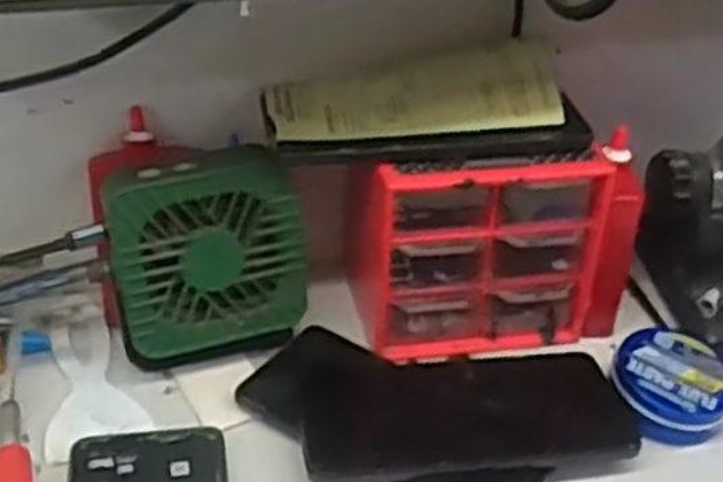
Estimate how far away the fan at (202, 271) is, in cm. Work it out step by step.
Edge pixels: (198, 152), (238, 353)
Physical span: about 11.0 cm
Span in the image = sqrt((238 - 198)^2 + (353 - 152)^2) = 205 px
Focal length: about 1010 px
Depth = focal length * physical span / span in the image = 1010 * 11.0 / 205 = 54.2 cm
